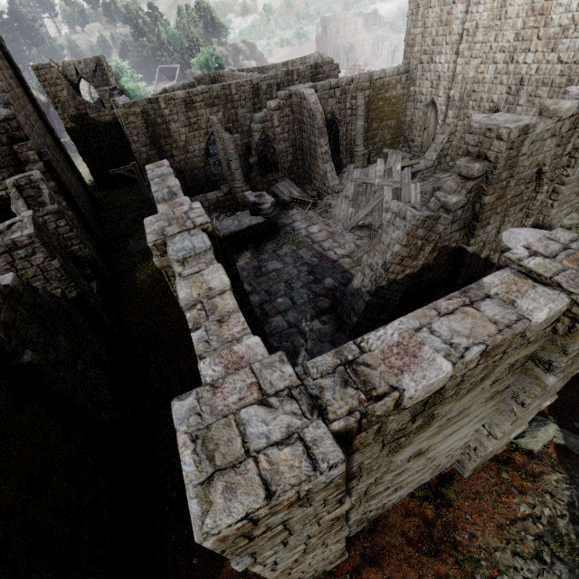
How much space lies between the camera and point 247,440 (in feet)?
8.63

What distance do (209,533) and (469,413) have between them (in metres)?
4.11

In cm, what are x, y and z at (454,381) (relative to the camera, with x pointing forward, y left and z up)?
(338, -193, -107)

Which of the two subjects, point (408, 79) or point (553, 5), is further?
point (408, 79)

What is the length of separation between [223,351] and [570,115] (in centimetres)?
1342

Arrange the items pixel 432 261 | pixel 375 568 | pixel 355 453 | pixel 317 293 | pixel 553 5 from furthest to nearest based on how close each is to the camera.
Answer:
pixel 553 5, pixel 317 293, pixel 432 261, pixel 375 568, pixel 355 453

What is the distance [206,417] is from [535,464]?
8663 mm

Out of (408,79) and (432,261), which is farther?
(408,79)

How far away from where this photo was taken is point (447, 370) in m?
2.96

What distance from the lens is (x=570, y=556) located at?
5875 mm

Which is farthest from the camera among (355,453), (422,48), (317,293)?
(422,48)

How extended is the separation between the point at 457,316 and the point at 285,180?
62.4ft

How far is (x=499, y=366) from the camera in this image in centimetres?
370

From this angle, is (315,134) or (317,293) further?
(315,134)

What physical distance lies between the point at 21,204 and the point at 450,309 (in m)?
16.5

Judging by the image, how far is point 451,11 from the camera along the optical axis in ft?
58.1

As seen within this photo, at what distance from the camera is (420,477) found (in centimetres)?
598

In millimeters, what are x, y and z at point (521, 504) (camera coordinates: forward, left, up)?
(6574, -5270, -4879)

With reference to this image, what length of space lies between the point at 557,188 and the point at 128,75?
211ft

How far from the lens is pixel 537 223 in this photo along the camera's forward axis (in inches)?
500

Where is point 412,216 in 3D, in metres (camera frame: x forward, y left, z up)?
(8.72, -3.72, 2.19)

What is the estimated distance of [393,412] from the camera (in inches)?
122

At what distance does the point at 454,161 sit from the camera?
2120cm
